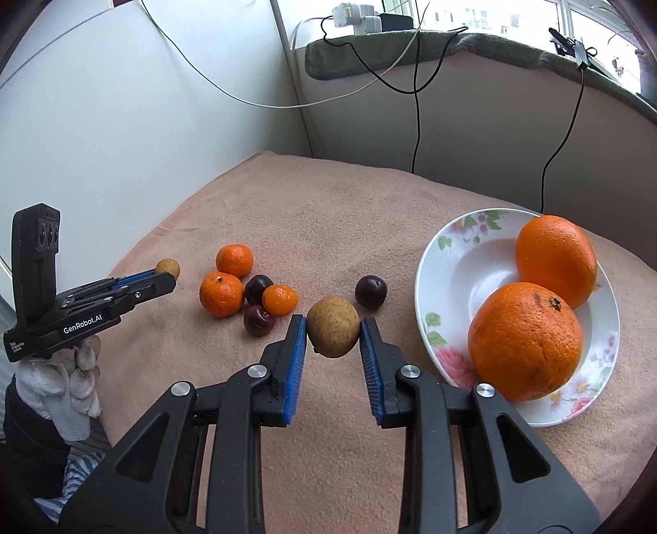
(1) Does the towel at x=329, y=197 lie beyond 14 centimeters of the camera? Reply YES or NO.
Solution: YES.
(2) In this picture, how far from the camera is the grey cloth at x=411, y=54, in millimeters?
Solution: 279 millimeters.
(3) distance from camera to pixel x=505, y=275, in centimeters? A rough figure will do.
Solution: 17 centimeters.
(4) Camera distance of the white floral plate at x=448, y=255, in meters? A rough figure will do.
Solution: 0.18 meters.
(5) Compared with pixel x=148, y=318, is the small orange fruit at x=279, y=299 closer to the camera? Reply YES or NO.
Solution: YES.
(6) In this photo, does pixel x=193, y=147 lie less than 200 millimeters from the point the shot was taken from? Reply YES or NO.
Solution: NO.
